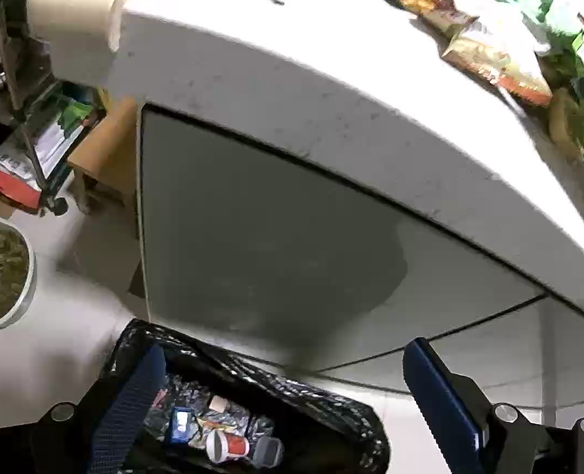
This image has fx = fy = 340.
Prompt: Check whether the camera can see a black trash bag.
Response: yes

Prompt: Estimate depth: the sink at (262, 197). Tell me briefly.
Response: The camera can't see the sink from here.

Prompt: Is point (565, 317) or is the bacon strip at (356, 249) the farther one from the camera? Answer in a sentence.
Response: I can't tell, because I don't see any bacon strip.

